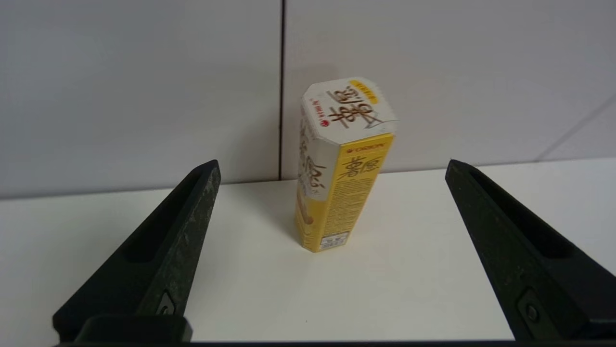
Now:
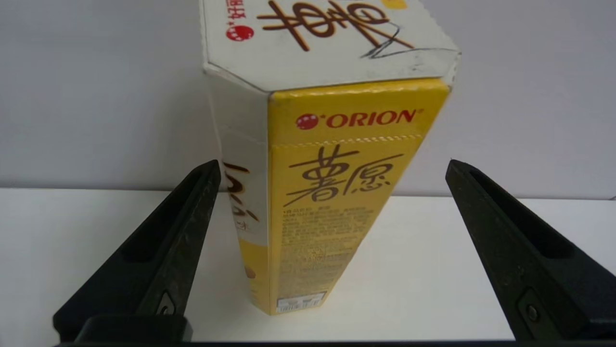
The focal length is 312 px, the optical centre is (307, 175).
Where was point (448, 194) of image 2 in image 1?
[423, 168]
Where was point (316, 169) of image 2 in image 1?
[351, 165]
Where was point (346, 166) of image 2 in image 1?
[361, 162]
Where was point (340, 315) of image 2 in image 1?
[357, 249]
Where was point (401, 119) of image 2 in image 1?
[379, 146]
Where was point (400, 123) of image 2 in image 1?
[379, 147]
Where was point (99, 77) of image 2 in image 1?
[209, 120]
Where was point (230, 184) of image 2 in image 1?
[315, 173]
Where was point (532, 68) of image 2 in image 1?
[457, 90]
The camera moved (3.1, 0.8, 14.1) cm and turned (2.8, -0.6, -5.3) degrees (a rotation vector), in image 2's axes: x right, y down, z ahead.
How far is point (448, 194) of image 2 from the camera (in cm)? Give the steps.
Same point in image 1: (423, 168)
Lens distortion: small
With the camera's turn undone = (423, 168) rotated by (-2.8, 0.6, 5.3) degrees = (426, 194)
Parallax in x = 426 - 448 = -22 px
Pixels from centre = 426 - 307 = 119 px
Depth = (focal length * move right - pixels from centre * move ahead) / parallax = (312 * 3.1 - 119 * 14.1) / (-22) = (967.2 - 1677.9) / (-22) = -710.7 / (-22) = 32.3 cm
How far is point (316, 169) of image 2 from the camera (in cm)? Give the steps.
Same point in image 1: (351, 165)
Lens distortion: small
With the camera's turn undone = (351, 165) rotated by (-2.8, 0.6, 5.3) degrees = (354, 184)
Parallax in x = 354 - 316 = 38 px
Pixels from centre = 354 - 307 = 47 px
Depth = (focal length * move right - pixels from centre * move ahead) / parallax = (312 * 3.1 - 47 * 14.1) / 38 = (967.2 - 662.7) / 38 = 304.5 / 38 = 8.0 cm
